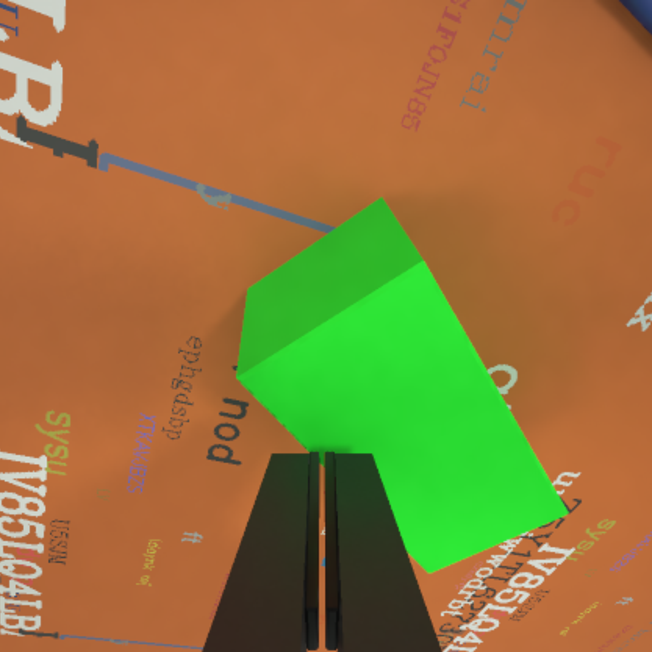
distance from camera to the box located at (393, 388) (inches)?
3.6 inches

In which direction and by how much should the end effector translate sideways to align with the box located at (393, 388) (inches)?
right: 0.5 inches

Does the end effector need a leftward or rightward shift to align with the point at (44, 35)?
left

